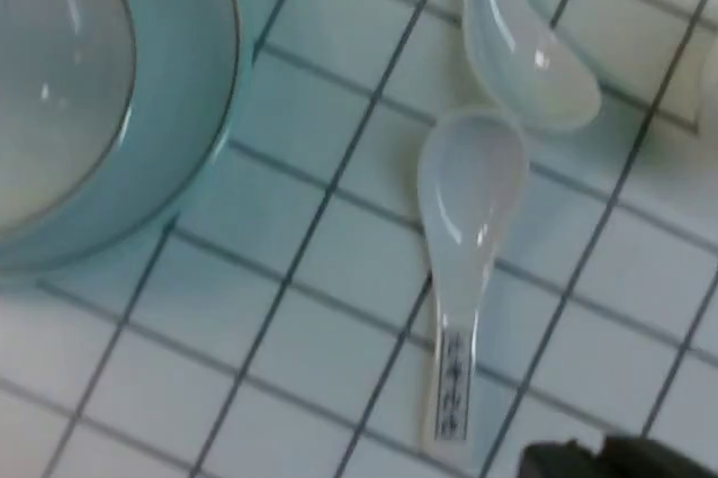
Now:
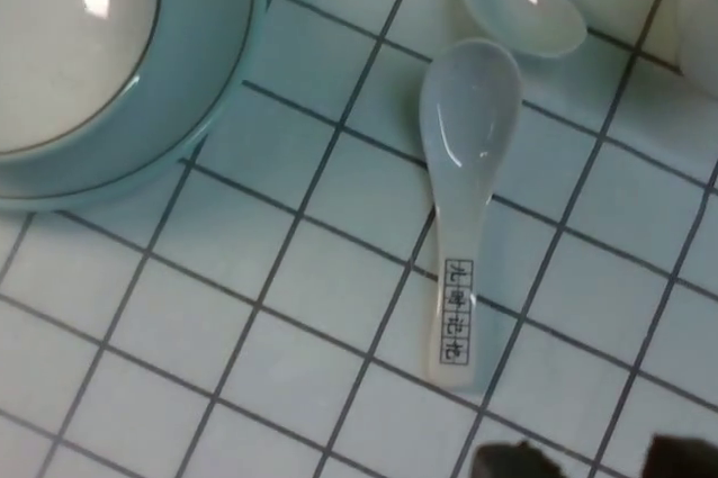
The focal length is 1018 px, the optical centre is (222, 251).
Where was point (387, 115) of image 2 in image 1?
[382, 176]
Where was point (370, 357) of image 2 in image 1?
[361, 429]
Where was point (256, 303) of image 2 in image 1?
[239, 374]
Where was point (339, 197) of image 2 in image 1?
[329, 264]
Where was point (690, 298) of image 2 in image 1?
[701, 369]
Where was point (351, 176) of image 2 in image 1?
[343, 241]
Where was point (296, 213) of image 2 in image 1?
[283, 280]
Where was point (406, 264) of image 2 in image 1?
[401, 333]
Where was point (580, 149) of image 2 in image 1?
[588, 214]
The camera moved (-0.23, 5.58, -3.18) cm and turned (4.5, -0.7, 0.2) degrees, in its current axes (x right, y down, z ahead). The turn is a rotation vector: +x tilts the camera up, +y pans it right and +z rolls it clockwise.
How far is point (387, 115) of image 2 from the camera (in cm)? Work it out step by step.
Same point in image 1: (382, 176)
Lens distortion: small
Without the rotation = (382, 176) rotated by (-4.5, 0.7, -0.2) degrees = (394, 255)
Parallax in y = 255 - 115 = 140 px
Pixels from centre = 255 - 251 = 4 px
Depth = (focal length × move down - pixels from centre × move ahead) / parallax = (1018 × 5.58 - 4 × (-3.18)) / 140 = (5680.44 - (-12.72)) / 140 = 5693.16 / 140 = 40.7 cm
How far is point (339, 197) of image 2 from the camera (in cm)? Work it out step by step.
Same point in image 1: (329, 264)
Lens distortion: small
Without the rotation = (329, 264) rotated by (-4.5, 0.7, -0.2) degrees = (342, 344)
Parallax in y = 344 - 197 = 147 px
Pixels from centre = 344 - 251 = 93 px
Depth = (focal length × move down - pixels from centre × move ahead) / parallax = (1018 × 5.58 - 93 × (-3.18)) / 147 = (5680.44 - (-295.74)) / 147 = 5976.18 / 147 = 40.7 cm
